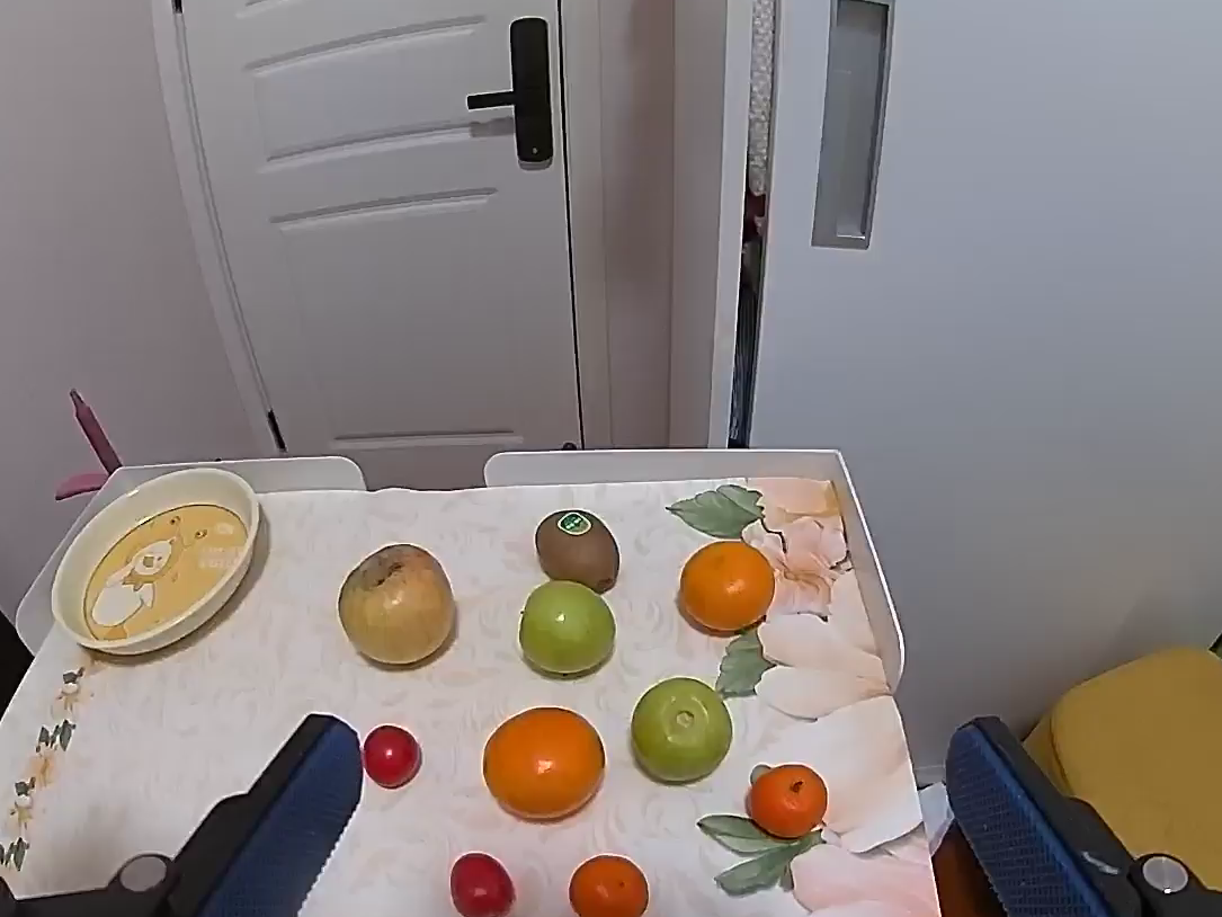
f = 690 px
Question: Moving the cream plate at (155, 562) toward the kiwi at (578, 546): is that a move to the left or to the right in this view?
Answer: right

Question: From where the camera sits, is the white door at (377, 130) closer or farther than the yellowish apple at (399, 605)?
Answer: farther

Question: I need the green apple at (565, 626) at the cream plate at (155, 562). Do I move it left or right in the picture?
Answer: left

